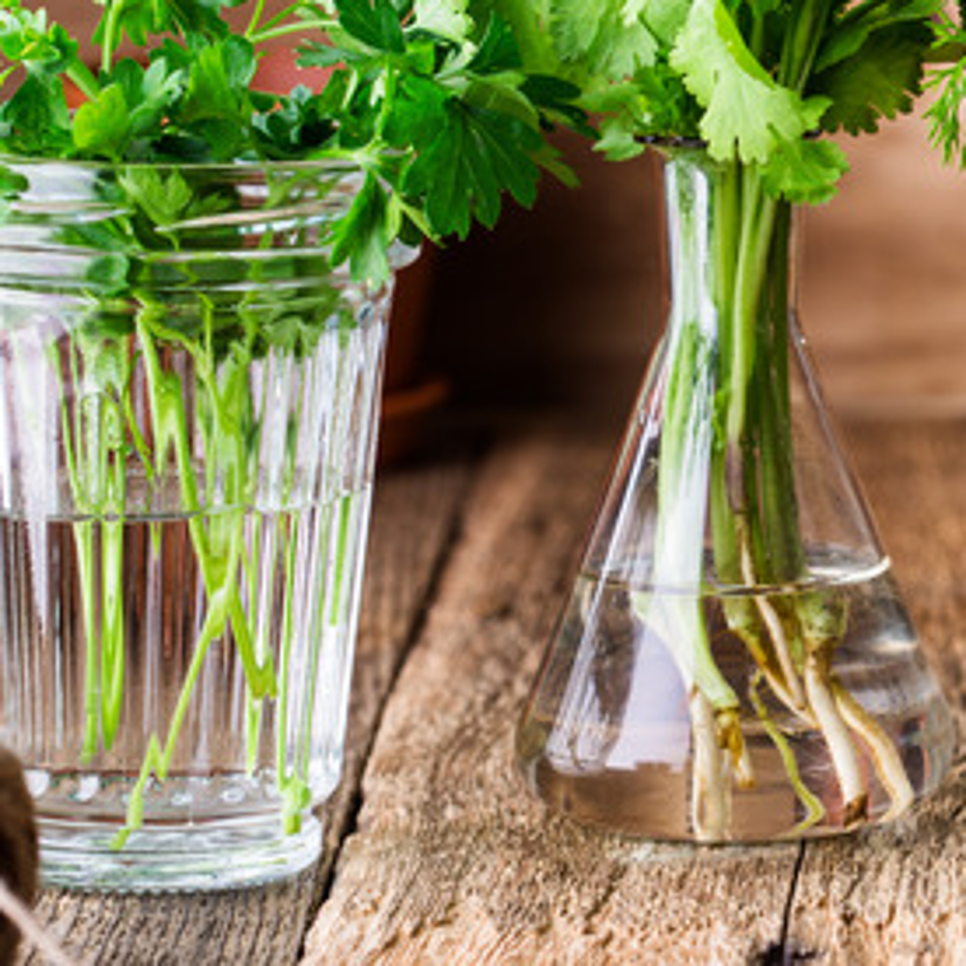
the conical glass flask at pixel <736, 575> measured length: 5 inches
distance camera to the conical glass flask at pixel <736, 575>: 29 inches
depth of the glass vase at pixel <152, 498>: 28 inches
